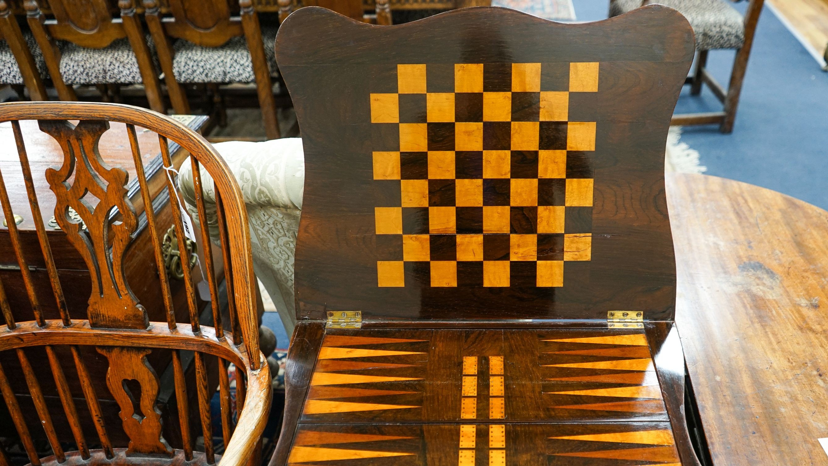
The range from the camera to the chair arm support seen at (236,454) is 106 centimeters.
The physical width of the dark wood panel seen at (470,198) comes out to 46 centimeters.
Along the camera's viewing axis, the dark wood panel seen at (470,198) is 121 centimeters out.
